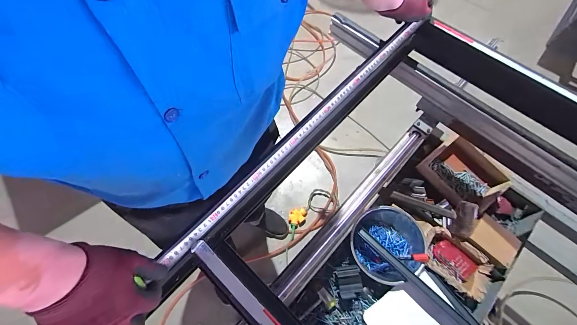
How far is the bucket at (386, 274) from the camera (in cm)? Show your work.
Edges: (389, 205), (389, 286)
Physical size ≈ 24.4 cm
Size in the image = 286 − 205 = 81 px
Focal length ≈ 260 px
Depth = focal length × physical size ÷ size in the image = 260 × 24.4 ÷ 81 = 78.3 cm
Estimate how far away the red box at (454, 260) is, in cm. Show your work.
Edges: (435, 243), (471, 275)
Physical size ≈ 14.2 cm
Size in the image = √((471 − 435)² + (275 − 243)²) = 48 px
Depth = focal length × physical size ÷ size in the image = 260 × 14.2 ÷ 48 = 76.9 cm
